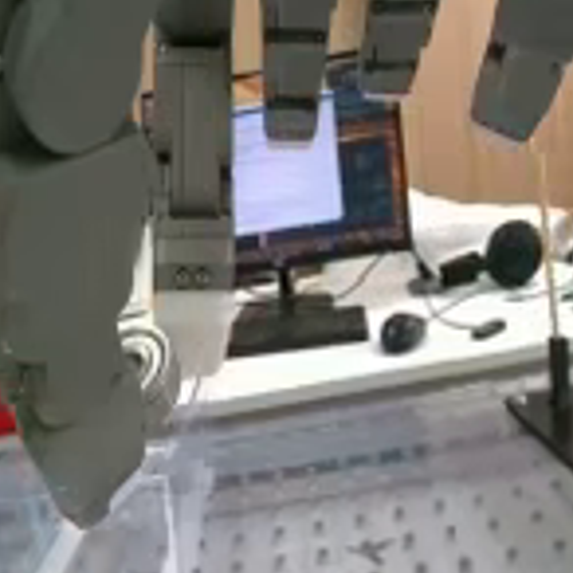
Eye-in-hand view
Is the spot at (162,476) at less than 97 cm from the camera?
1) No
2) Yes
2

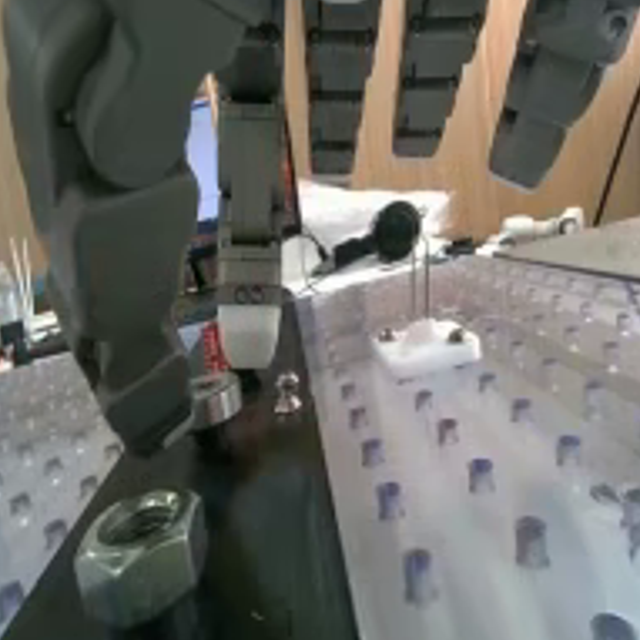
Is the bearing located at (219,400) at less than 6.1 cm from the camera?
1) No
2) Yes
1

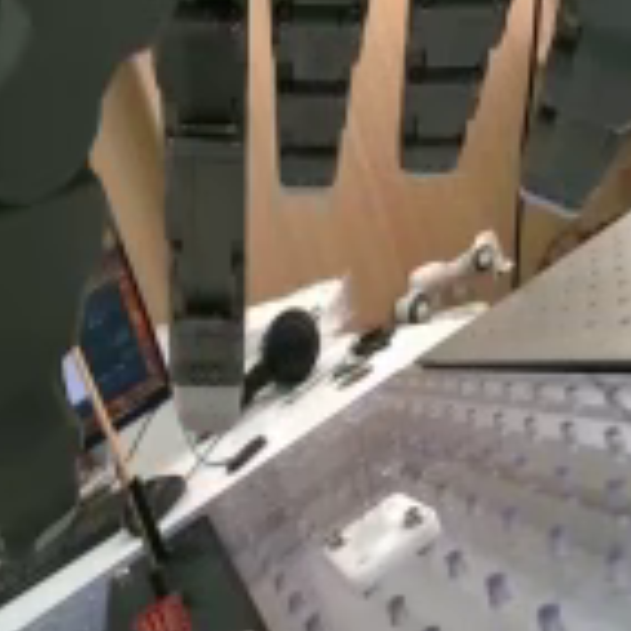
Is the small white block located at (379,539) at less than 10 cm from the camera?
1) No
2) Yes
1

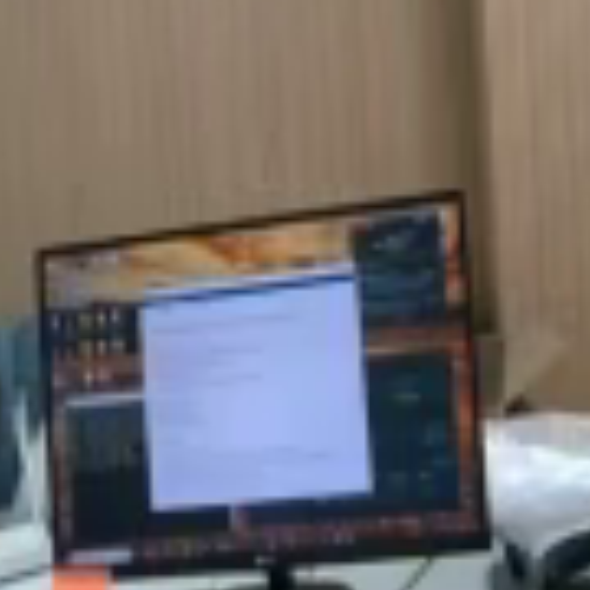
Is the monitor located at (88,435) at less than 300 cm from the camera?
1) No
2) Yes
2

